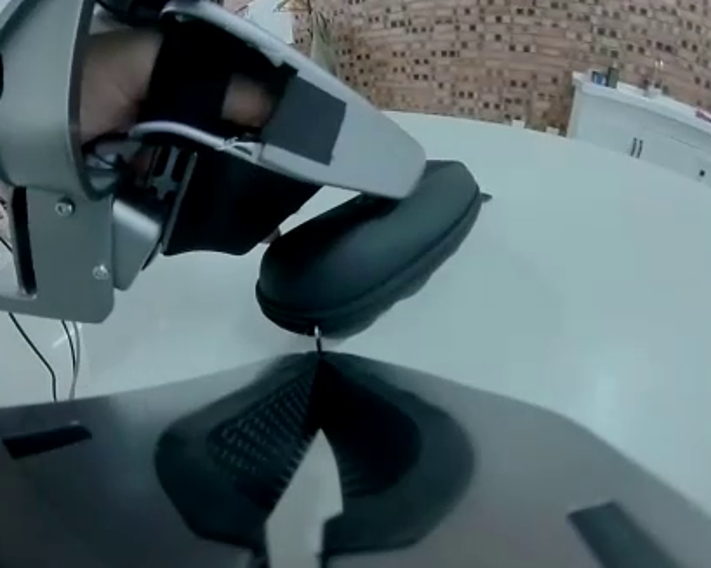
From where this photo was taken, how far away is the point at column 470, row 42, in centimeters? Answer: 124.8 cm
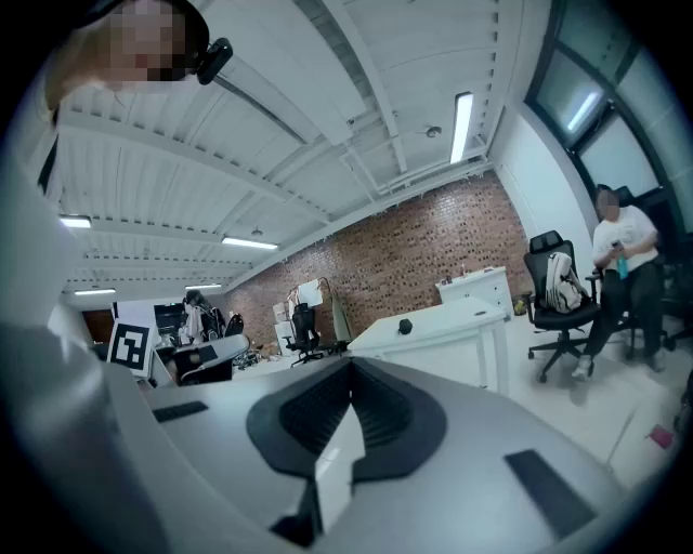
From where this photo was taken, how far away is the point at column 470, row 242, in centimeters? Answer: 229.9 cm
